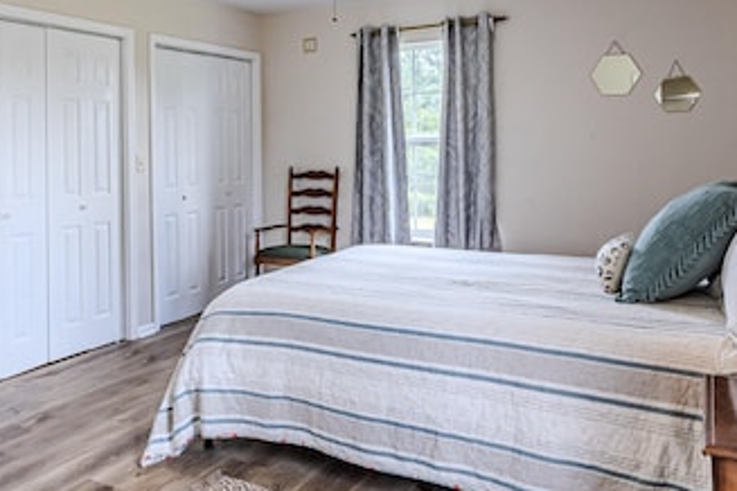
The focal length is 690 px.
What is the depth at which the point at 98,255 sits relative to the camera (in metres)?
4.17

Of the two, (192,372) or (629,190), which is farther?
(629,190)

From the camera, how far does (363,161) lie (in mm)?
5048

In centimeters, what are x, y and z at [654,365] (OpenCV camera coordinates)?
(81, 33, 218)

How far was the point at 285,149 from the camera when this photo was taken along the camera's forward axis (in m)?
5.47

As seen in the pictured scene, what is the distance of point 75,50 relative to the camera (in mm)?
3818

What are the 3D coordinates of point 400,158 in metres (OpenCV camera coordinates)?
(0.21, -0.64, 5.02)

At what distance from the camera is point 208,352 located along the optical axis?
9.25ft

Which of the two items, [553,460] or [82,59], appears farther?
[82,59]

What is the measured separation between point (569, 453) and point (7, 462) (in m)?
2.10

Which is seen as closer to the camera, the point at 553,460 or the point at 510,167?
the point at 553,460

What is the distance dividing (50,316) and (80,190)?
0.76 m

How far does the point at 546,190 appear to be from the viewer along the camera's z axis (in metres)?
4.69

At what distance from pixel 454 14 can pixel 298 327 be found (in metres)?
2.93

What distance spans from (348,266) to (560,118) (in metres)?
2.04

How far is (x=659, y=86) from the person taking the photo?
4332mm

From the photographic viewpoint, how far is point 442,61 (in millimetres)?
4789

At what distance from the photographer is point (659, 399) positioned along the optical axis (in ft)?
7.10

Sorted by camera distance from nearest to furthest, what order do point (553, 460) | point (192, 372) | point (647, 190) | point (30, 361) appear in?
point (553, 460)
point (192, 372)
point (30, 361)
point (647, 190)

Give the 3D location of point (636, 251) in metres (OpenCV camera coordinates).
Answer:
(0.95, 0.00, 2.68)

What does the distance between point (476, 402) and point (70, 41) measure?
305cm

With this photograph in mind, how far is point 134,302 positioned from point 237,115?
1726 millimetres

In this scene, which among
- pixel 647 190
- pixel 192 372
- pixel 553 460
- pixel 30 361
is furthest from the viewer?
pixel 647 190
